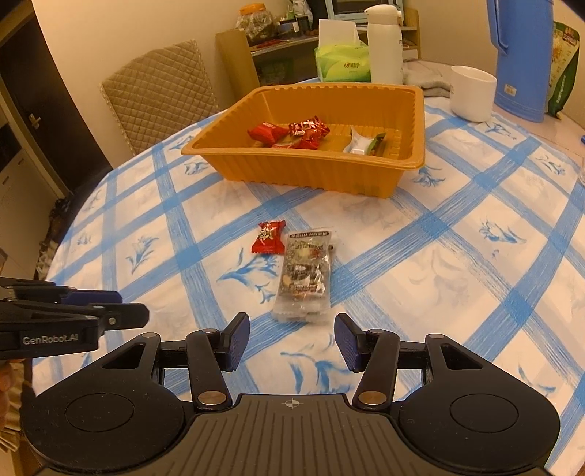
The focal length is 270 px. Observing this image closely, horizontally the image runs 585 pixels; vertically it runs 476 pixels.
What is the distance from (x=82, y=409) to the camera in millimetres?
41

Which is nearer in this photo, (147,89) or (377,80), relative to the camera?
(377,80)

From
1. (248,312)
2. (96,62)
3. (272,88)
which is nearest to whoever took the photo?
(248,312)

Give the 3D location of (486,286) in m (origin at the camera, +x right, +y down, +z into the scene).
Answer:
(0.168, 0.029, 0.192)

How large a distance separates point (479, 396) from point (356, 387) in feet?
0.45

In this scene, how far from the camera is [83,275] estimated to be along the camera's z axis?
307 mm

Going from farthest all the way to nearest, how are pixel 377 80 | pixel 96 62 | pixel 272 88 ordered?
pixel 96 62, pixel 377 80, pixel 272 88

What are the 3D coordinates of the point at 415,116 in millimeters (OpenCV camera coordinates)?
(138, -152, 256)

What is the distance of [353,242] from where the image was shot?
0.25 m

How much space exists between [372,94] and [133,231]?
39.3cm

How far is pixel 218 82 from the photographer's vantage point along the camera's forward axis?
1126 mm

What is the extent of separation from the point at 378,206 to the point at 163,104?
1.06 metres

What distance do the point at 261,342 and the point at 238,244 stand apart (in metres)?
0.11

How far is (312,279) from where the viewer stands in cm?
21.0

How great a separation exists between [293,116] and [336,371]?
1.272 feet

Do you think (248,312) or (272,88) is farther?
(272,88)

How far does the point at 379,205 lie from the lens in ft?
0.89

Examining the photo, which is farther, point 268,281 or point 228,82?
point 228,82

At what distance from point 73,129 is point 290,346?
305.3cm

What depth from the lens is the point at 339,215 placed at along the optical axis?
27.4 cm

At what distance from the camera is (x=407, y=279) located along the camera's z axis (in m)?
0.22

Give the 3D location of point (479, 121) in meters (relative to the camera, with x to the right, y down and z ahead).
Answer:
(0.317, -0.222, 0.340)

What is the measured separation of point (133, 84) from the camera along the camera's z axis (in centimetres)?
80.2
